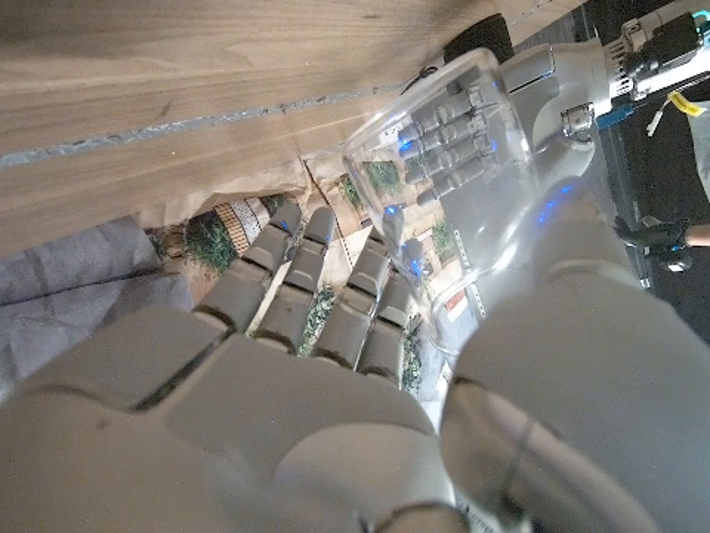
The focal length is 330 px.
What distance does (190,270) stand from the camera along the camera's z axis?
48.9 cm

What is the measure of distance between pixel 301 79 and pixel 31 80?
197mm

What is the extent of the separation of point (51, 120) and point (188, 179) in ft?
0.87

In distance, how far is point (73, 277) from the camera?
415mm

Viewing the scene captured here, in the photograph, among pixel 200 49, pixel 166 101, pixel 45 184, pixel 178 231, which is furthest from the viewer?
pixel 178 231

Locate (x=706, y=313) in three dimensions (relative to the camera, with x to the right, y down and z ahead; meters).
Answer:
(1.711, 0.212, 1.612)

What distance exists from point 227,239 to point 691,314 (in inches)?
87.47

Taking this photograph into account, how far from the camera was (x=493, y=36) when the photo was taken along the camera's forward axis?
15.11 inches

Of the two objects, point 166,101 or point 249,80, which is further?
point 249,80

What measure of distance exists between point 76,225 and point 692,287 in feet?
7.70

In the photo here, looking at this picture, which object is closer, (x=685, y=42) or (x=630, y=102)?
(x=685, y=42)

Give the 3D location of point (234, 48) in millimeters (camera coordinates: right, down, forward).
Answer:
(-75, -124, 207)

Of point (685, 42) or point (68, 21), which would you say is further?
point (685, 42)

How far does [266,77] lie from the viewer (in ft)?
0.88

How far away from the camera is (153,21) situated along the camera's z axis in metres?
0.15

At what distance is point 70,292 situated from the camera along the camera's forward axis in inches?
16.22

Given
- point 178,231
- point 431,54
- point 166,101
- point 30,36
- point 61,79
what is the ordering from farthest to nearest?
point 178,231 > point 431,54 > point 166,101 > point 61,79 > point 30,36

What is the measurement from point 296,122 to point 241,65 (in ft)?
0.68

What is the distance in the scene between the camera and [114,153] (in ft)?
0.85

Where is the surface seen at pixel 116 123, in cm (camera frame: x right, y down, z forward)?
(-16.0, -8.8, 22.2)

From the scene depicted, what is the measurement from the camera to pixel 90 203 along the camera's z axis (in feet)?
1.12

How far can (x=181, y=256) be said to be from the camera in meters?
0.49

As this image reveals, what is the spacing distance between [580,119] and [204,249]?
1.625 feet
